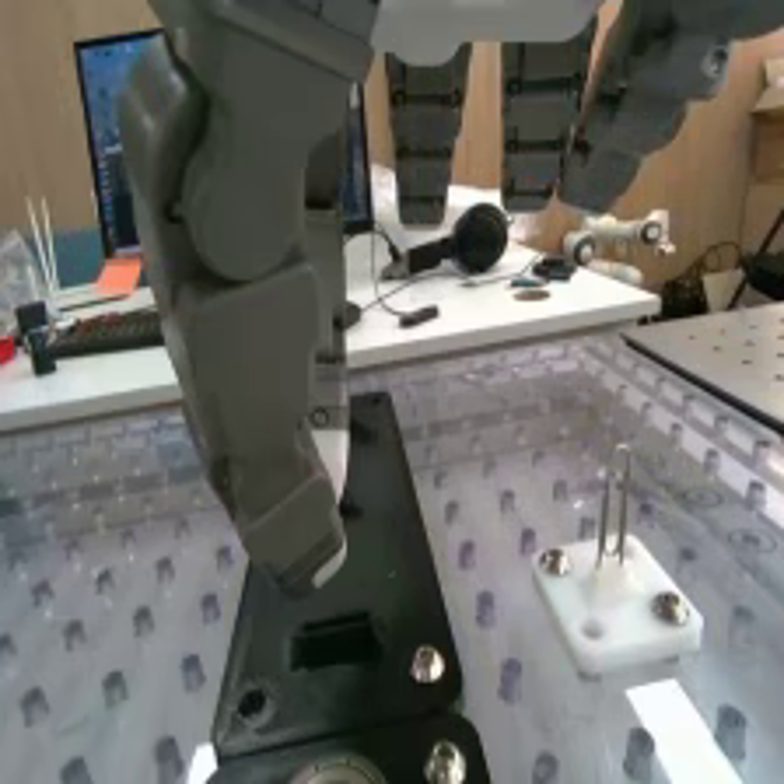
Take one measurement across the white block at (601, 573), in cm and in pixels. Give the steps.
Actual span ≈ 4.0 cm
Edge pixels: (545, 599), (650, 552)
Span in pixels = √((650 − 545)² + (599 − 552)²) = 115 px
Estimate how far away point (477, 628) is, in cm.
15.7
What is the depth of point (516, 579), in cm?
17.3
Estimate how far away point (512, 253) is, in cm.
106.8
